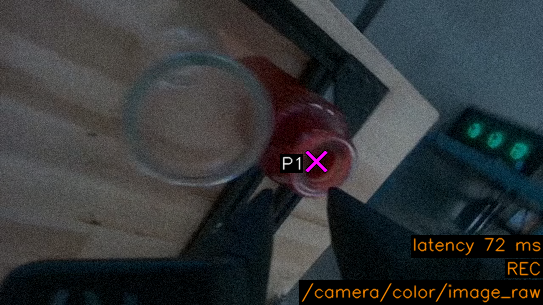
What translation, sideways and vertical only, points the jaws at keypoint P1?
right 0.9 cm; up 0.4 cm
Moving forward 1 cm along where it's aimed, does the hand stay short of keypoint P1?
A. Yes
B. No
A. Yes
